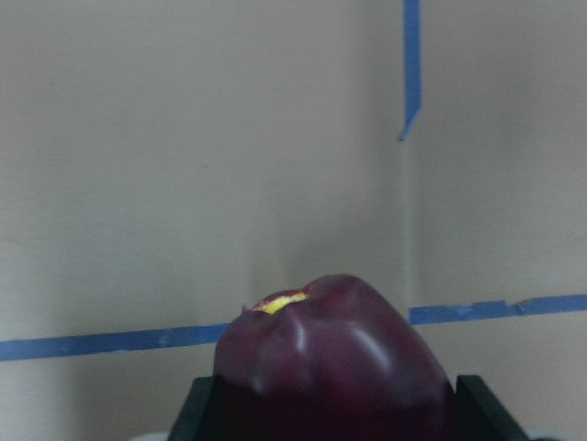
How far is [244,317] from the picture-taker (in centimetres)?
17.3

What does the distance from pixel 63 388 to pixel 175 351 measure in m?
0.06

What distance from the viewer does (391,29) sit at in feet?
0.84

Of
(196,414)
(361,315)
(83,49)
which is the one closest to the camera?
(196,414)

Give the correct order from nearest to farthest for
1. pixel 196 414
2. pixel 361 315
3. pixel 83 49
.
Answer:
pixel 196 414 < pixel 361 315 < pixel 83 49

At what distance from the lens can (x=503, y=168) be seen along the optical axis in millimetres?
264

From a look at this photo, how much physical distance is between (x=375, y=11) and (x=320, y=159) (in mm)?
87

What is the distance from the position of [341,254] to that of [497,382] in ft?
0.39

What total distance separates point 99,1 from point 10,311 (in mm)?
163

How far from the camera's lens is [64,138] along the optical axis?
0.24 metres

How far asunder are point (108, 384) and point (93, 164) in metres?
0.11

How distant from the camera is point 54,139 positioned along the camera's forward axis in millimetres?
235

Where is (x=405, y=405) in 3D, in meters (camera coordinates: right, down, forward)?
(0.034, 0.056, 0.138)

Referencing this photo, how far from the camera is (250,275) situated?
0.25 m

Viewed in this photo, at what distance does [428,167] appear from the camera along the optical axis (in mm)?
259

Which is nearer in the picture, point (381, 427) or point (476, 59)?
point (381, 427)

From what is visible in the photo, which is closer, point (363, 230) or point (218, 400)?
point (218, 400)

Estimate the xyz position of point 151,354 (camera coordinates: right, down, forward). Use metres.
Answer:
(-0.074, 0.070, 0.241)

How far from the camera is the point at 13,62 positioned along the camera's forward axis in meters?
0.23

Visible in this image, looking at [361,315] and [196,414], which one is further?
[361,315]

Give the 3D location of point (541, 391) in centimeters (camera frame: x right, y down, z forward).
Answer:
(14.6, 10.1, 26.8)

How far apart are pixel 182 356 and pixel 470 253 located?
169mm

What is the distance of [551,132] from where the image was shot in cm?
26.8
